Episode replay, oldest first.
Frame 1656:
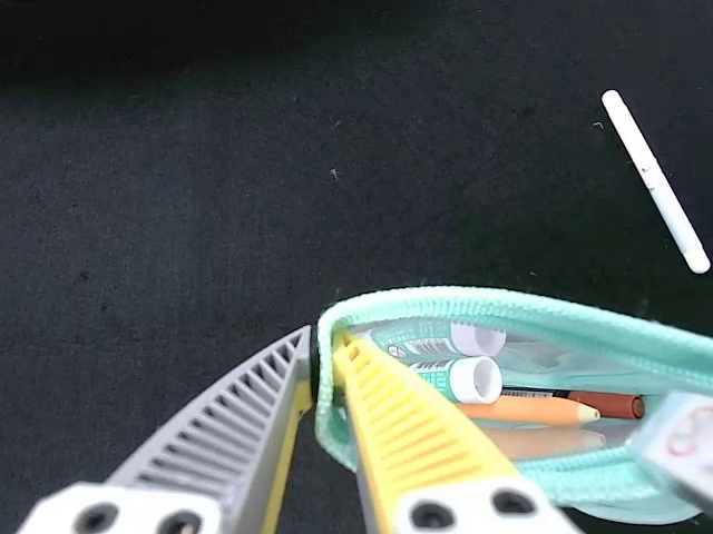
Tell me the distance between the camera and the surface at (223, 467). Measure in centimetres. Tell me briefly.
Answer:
I'd say 8.5 cm.
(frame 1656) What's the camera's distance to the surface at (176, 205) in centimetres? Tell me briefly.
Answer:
30.1 cm from the camera.
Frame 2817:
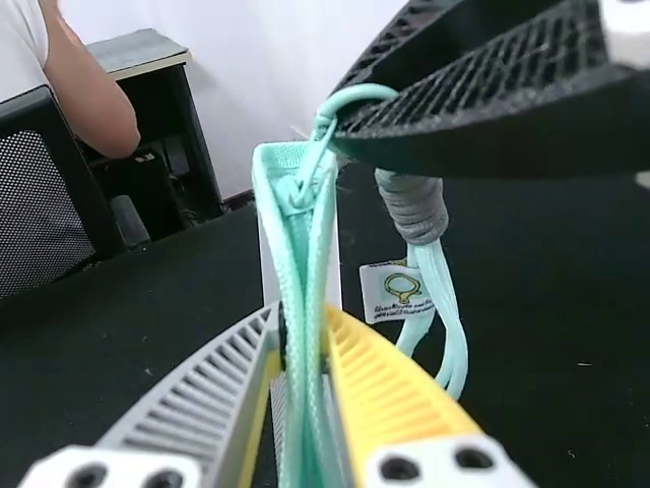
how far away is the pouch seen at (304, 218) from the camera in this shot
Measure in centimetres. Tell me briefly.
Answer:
Roughly 13.0 cm.
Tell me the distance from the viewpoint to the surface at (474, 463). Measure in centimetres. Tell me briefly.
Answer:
The surface at (474, 463) sits about 7.4 cm away.
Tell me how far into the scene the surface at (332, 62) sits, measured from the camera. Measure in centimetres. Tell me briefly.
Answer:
Around 149.3 cm.
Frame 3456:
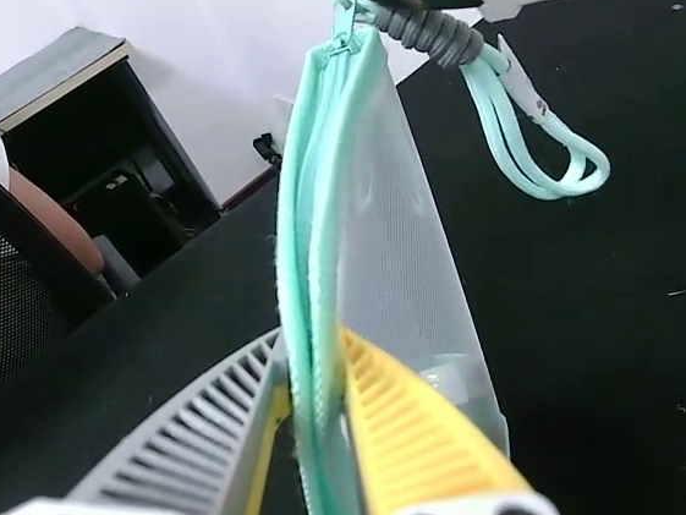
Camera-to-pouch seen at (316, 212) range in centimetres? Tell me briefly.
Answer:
Around 13.0 cm.
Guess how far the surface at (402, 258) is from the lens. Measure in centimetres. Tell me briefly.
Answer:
The camera is 17.3 cm from the surface at (402, 258).
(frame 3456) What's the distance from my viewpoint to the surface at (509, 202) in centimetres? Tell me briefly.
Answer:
Looks like 42.6 cm.
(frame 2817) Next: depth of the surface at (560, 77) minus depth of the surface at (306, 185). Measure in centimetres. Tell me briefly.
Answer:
About -5.3 cm.
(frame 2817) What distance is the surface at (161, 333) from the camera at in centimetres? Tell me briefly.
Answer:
About 40.1 cm from the camera.
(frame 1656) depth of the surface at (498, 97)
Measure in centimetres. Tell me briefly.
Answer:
Maybe 30.8 cm.
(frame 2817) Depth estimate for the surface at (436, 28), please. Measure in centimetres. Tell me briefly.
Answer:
Somewhere near 11.7 cm.
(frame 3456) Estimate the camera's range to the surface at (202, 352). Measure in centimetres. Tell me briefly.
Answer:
Looks like 42.6 cm.
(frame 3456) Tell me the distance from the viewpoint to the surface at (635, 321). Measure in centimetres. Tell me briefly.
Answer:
31.7 cm.
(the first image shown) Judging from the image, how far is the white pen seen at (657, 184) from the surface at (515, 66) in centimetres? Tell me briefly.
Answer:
Around 10.9 cm.
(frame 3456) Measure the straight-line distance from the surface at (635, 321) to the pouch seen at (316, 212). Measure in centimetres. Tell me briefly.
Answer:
Around 25.7 cm.
